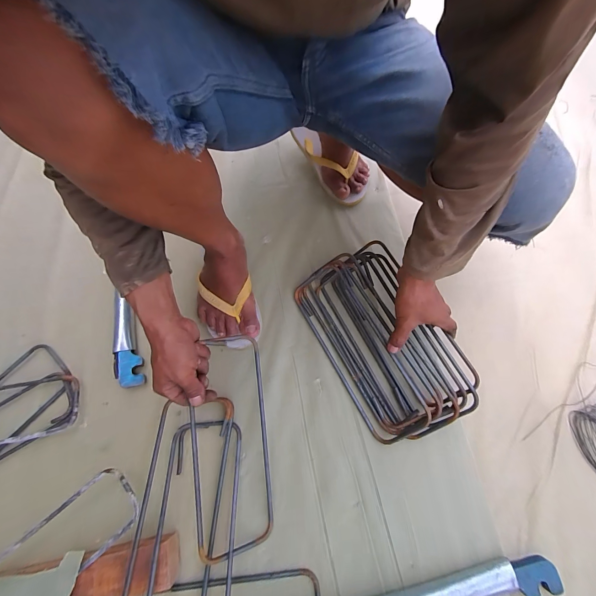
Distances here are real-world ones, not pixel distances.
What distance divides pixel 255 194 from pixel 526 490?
716 mm

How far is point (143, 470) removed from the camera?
0.466 metres

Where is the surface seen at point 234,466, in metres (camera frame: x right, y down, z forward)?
(-0.097, 0.259, 0.456)

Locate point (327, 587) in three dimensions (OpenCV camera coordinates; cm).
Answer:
(4.2, 40.0, 40.7)

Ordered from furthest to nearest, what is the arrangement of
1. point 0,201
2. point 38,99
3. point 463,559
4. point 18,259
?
point 0,201
point 18,259
point 463,559
point 38,99

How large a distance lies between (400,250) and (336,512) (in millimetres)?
463

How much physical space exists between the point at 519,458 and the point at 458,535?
15.0cm

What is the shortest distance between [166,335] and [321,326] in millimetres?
260

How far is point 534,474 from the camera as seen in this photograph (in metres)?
0.440

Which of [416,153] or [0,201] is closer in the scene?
[416,153]

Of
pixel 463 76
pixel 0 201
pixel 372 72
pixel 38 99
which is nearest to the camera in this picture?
pixel 38 99

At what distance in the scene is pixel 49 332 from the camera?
1.839 feet

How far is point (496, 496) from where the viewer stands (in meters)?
0.432

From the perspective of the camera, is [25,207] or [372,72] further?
[25,207]

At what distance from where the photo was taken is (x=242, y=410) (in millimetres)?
481

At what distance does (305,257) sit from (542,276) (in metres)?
0.482

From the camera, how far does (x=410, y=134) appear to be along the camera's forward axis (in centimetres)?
36.2

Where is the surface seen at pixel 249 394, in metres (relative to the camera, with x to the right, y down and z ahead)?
(-0.081, 0.161, 0.491)

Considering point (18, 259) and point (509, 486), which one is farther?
point (18, 259)

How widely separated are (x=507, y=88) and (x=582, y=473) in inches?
21.94

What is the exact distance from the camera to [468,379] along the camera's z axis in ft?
1.432

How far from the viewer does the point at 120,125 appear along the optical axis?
0.609 feet

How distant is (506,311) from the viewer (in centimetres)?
52.8
